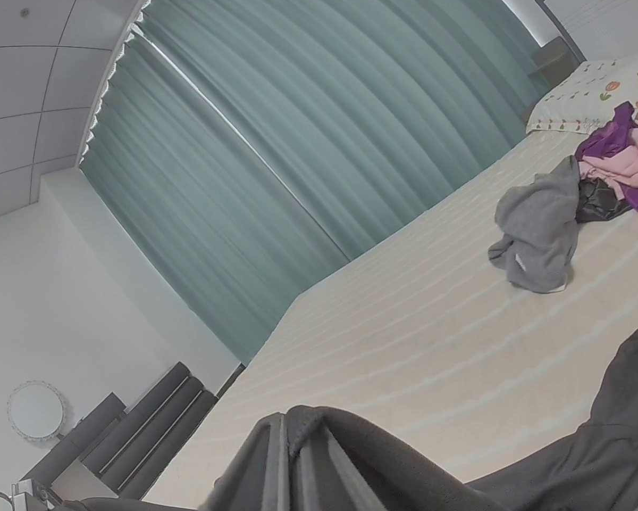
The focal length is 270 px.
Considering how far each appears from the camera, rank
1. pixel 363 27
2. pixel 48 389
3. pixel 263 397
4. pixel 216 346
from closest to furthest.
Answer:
pixel 263 397
pixel 363 27
pixel 48 389
pixel 216 346

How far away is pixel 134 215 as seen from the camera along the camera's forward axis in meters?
2.326

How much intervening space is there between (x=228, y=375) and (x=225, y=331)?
45.4 cm

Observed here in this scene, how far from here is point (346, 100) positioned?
59.05 inches

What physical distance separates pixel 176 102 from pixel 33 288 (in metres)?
2.127

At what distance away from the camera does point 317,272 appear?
1.996 m

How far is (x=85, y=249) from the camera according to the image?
2.058m

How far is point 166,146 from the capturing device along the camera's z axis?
1.929 m

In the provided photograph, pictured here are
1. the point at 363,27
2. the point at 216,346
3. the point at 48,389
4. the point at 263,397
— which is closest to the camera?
the point at 263,397

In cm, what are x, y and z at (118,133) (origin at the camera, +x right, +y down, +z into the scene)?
(-178.5, -115.7, 200.8)

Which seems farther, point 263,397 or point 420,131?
point 420,131

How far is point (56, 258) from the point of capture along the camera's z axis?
6.560 ft

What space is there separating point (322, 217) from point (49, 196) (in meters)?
2.751

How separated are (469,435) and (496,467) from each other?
6.0 cm

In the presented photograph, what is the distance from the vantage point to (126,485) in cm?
130.2

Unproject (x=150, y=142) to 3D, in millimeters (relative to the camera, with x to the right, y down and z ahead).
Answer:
(-1375, -971, 1956)

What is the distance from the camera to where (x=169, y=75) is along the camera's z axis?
1681 millimetres

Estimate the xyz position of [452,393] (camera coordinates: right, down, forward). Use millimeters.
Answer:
(198, 194, 356)

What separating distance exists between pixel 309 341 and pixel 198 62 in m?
1.955

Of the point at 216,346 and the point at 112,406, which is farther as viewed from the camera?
the point at 216,346

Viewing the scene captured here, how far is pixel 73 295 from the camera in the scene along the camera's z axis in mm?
1977

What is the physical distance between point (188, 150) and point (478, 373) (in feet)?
7.196
